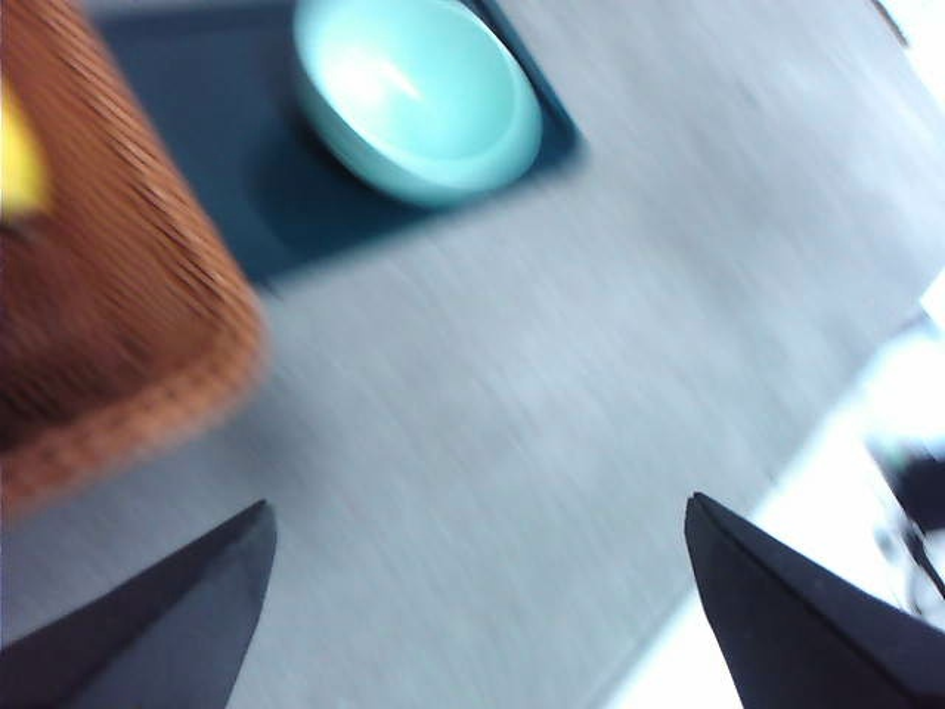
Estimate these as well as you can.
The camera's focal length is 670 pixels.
In the gripper's frame, the teal bowl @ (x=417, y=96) sits relative to its pointing line, up or down, at 3.0 in up.
Centering the tool tip on the teal bowl calls for a sideways translation of 1.6 in to the left.
To reach the wicker basket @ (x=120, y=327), the hand has to go left.
Along the camera's viewing axis, the teal bowl is 15.5 in out.
The gripper's remaining advance to be level with the wicker basket is 5.9 in.
